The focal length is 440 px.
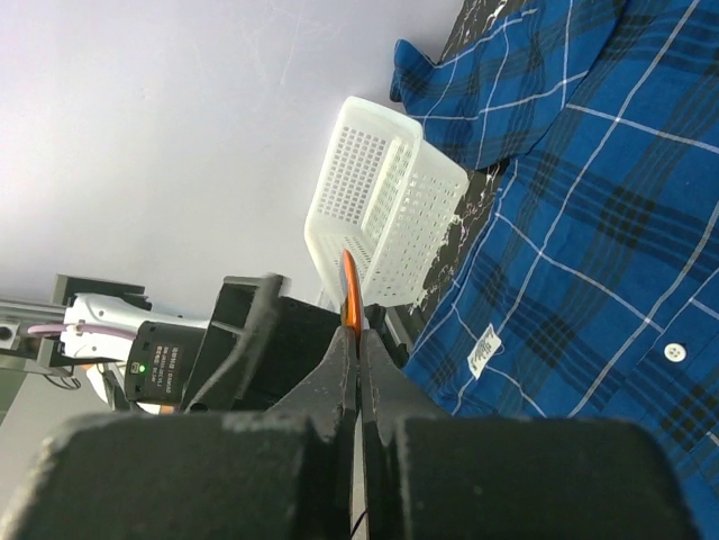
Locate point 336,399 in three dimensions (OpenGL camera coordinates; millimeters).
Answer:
(-6, -25, -89)

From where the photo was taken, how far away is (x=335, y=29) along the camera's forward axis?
692mm

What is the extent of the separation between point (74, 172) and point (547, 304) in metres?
0.746

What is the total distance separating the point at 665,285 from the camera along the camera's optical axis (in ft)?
1.023

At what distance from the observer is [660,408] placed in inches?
11.82

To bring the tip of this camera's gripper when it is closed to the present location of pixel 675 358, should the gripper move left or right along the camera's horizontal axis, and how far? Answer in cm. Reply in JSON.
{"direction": "right", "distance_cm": 21.4}

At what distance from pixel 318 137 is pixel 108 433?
797mm

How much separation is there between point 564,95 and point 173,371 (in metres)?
0.409

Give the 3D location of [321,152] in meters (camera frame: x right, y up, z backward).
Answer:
(-0.077, 0.223, -0.803)

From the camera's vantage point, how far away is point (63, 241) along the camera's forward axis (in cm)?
77.8

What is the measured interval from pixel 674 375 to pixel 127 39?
76.8cm

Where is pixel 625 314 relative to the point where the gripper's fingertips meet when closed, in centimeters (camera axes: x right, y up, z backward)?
(20.3, -1.1, -18.6)

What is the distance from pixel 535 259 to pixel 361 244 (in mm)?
437

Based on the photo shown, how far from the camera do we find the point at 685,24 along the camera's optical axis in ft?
1.026

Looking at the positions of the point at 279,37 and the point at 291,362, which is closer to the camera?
the point at 291,362

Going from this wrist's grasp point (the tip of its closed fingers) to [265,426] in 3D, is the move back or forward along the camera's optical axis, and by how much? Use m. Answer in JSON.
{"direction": "back", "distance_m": 0.108}

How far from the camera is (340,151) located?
787 mm

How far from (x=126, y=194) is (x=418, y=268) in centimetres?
53.1

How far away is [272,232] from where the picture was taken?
87.1 cm

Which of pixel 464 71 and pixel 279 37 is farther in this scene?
pixel 279 37

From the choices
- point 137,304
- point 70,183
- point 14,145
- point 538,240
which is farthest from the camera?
point 70,183

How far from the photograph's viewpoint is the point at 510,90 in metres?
0.492

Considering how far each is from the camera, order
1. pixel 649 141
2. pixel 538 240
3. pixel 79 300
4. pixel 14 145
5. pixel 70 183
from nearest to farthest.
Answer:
pixel 649 141
pixel 538 240
pixel 79 300
pixel 14 145
pixel 70 183

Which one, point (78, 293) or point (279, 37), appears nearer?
point (78, 293)

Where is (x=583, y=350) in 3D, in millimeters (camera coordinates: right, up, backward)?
(182, -62, -362)

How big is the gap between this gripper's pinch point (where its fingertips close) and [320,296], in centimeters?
84.2

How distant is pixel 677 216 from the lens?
0.300m
